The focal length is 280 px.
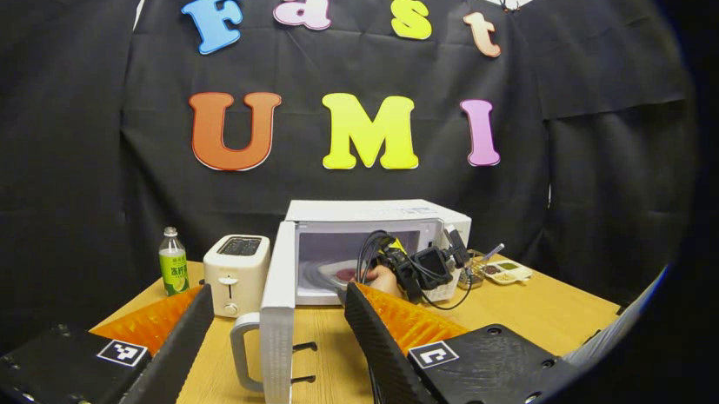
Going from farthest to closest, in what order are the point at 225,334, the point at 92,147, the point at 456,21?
the point at 456,21, the point at 92,147, the point at 225,334

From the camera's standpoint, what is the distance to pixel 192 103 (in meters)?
0.728

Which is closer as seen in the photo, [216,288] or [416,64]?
[216,288]

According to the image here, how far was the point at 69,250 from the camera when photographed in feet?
1.471

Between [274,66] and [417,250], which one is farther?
[274,66]

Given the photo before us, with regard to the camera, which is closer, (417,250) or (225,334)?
(225,334)

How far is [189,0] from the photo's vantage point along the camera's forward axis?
654 mm

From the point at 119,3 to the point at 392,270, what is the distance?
1.219 metres

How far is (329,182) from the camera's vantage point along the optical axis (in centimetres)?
90.0

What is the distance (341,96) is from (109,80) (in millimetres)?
802

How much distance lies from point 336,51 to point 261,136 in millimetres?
452

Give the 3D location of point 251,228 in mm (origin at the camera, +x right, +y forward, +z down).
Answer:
(-336, 833, 104)

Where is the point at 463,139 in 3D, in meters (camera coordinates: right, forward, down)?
(0.403, 0.972, -0.245)

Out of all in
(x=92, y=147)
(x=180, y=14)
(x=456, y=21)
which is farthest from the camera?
(x=456, y=21)

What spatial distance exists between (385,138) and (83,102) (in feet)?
3.266

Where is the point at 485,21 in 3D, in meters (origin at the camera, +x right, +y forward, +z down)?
(0.687, 0.964, -0.906)

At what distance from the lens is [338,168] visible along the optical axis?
90.3cm

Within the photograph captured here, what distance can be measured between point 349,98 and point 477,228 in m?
0.729

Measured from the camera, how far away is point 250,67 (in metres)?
0.784

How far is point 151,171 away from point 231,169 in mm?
276

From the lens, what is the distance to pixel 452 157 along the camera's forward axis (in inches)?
38.22

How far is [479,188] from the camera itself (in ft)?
3.288

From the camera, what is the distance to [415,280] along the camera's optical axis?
415 millimetres
